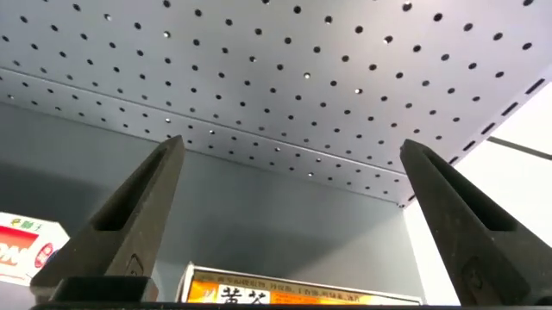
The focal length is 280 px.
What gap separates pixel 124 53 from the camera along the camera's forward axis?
0.249 metres

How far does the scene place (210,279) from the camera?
0.190 m

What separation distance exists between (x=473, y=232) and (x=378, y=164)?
238 millimetres

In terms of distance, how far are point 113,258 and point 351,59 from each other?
0.699 ft

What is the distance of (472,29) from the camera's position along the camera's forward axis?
197mm

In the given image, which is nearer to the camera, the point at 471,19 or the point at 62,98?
the point at 471,19

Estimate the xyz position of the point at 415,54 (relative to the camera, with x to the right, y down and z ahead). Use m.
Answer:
(0.110, -0.078, 0.215)

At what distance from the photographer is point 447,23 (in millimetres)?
196

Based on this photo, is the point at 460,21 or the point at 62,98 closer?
the point at 460,21

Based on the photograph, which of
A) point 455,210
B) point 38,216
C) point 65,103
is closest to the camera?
point 455,210

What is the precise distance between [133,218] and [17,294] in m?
0.208

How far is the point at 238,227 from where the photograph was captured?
0.282 meters

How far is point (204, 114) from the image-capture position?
28.8cm

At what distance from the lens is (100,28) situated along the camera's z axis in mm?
235

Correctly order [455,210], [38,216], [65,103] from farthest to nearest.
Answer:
[65,103] → [38,216] → [455,210]

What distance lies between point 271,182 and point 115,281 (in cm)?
26.7

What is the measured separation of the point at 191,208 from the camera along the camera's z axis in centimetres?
28.3

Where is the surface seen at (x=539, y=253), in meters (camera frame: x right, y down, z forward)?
(0.067, 0.025, 0.070)

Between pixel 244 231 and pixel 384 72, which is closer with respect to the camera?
pixel 384 72

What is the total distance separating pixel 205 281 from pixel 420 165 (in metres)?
0.153

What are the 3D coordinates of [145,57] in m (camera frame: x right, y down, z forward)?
(-0.113, -0.087, 0.249)

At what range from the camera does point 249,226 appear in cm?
28.5

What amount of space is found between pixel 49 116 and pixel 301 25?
0.299m
